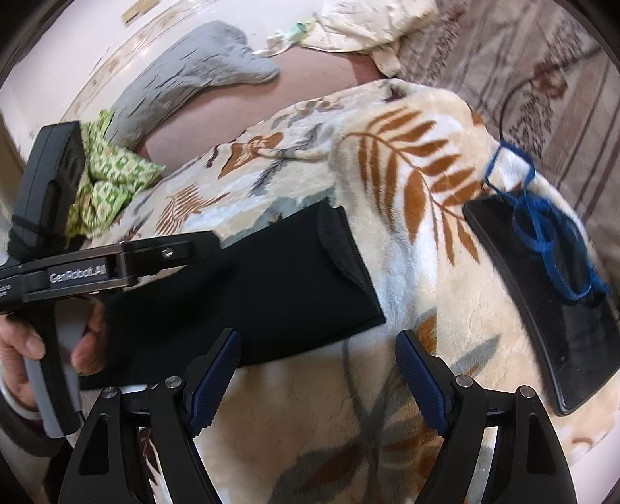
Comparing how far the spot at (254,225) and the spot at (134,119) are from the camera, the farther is the spot at (134,119).
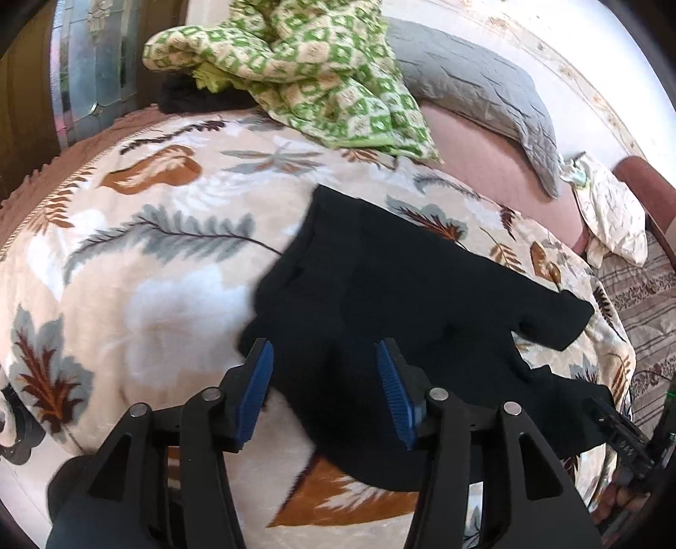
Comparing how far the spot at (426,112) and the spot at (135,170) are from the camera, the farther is the spot at (426,112).
